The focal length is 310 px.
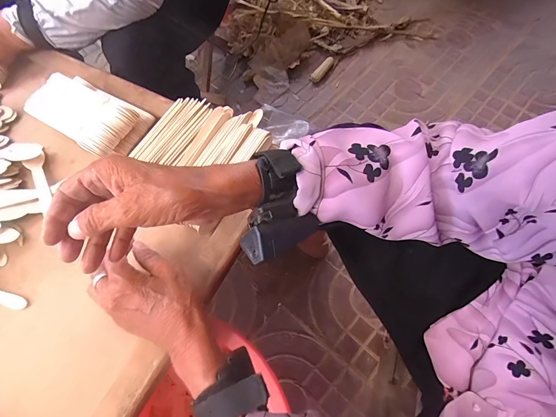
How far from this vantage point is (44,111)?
0.438 metres

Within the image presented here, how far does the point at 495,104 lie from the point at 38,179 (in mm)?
1181

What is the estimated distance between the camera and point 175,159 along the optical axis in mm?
428

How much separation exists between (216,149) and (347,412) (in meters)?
0.605

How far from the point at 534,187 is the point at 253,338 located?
0.643 meters

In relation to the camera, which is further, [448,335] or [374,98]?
[374,98]

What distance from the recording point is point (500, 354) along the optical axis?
13.38 inches

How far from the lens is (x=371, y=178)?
27.1cm

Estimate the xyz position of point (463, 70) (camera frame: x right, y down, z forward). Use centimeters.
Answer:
(63.8, -47.5, 107.3)

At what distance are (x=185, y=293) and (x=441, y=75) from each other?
1.130 metres

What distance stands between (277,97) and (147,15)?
0.555 meters

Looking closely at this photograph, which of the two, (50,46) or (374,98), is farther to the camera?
(374,98)

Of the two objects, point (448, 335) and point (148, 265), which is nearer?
point (148, 265)

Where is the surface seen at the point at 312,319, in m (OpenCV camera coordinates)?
(0.083, 0.267, 0.747)

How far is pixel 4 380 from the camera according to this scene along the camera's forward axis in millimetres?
333

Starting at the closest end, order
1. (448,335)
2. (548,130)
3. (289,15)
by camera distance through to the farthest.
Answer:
1. (548,130)
2. (448,335)
3. (289,15)

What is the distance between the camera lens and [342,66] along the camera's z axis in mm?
1066

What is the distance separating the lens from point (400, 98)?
101.8 cm

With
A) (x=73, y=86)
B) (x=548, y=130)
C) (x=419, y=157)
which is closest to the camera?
(x=548, y=130)

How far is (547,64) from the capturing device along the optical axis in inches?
40.70

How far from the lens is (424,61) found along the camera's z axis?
1.068 m

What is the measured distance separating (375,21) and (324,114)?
1.479 feet

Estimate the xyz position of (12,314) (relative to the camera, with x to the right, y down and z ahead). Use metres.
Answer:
(-0.312, 0.124, 0.366)
